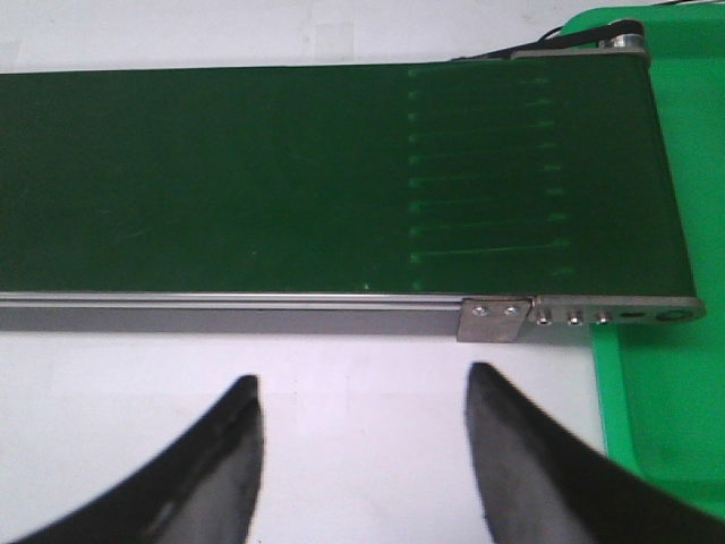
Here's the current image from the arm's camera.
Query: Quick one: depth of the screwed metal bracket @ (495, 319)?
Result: 29.8 centimeters
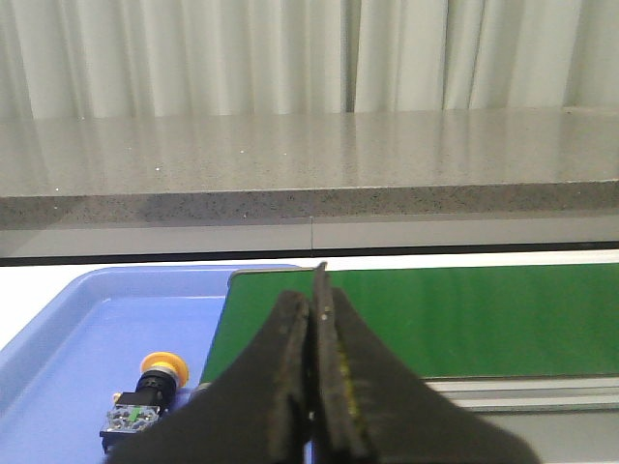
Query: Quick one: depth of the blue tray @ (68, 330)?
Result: 45.7 centimeters
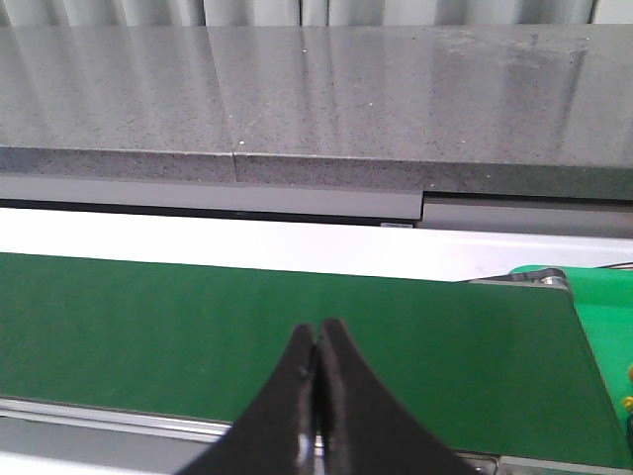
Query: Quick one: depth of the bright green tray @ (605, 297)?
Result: 46.4 centimeters
